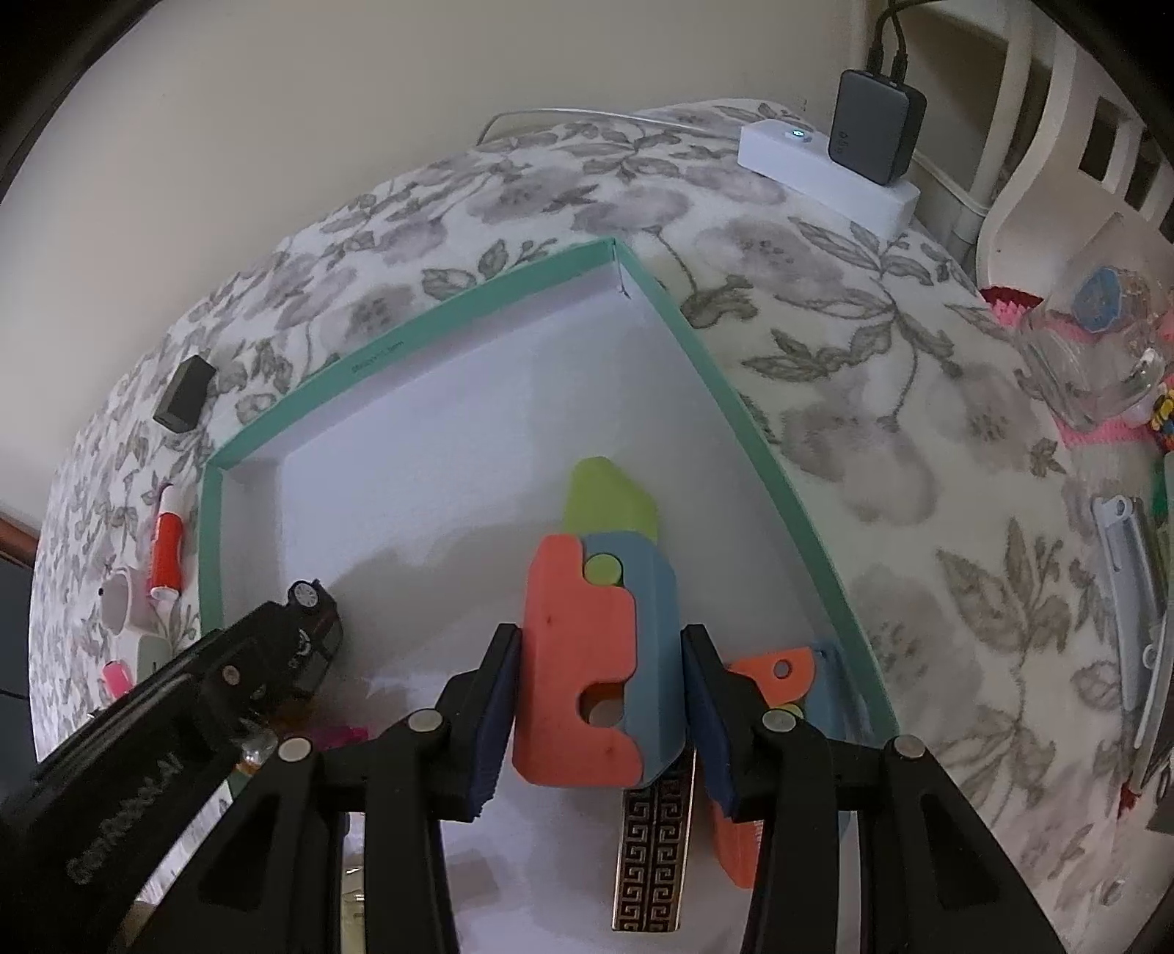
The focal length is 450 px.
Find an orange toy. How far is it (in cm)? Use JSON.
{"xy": [577, 627], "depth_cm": 11.1}
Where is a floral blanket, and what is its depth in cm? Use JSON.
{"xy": [894, 402], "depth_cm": 15.7}
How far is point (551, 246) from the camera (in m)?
0.22
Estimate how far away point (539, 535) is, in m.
0.16
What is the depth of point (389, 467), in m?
0.18
